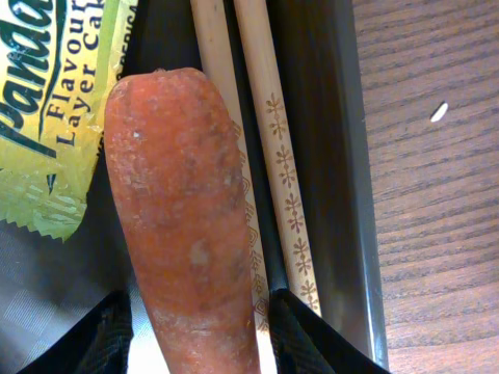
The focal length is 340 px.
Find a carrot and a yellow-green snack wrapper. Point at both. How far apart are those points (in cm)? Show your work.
Carrot: at (171, 138), depth: about 6.0 cm
Yellow-green snack wrapper: at (4, 65), depth: about 7.8 cm
Gap in the image plane: about 4.5 cm
Depth gap = 7.8 - 6.0 = 1.8 cm
Total distance = sqrt(gap in the image plane^2 + depth gap^2) = sqrt(4.5^2 + 1.8^2) = 4.8 cm
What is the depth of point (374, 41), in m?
0.089
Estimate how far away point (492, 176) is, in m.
0.098
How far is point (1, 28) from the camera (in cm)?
7.6
